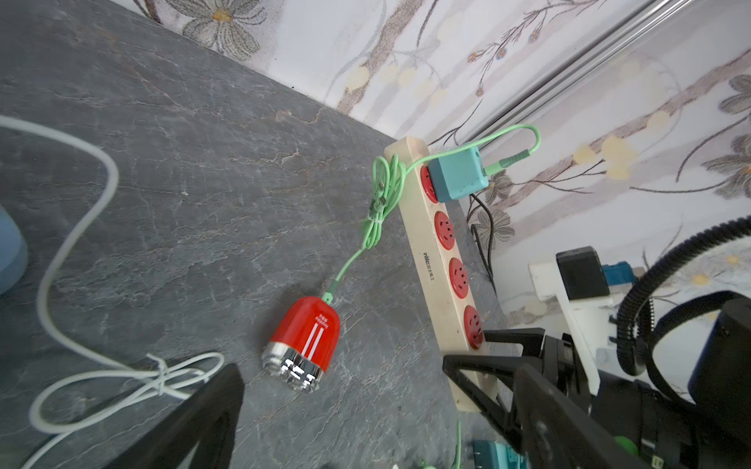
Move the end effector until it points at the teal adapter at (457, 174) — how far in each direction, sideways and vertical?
Right 2.7 inches / up 0.9 inches.
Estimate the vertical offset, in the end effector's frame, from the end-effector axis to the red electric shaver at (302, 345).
Down 3.2 inches.
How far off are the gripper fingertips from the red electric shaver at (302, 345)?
5.3 inches.
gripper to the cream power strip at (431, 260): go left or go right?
Right.
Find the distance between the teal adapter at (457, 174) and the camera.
9.5 inches.
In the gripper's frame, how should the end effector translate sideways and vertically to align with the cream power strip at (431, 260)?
Right 1.8 inches / down 1.6 inches.
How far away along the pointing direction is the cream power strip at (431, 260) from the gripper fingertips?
5.5 inches.
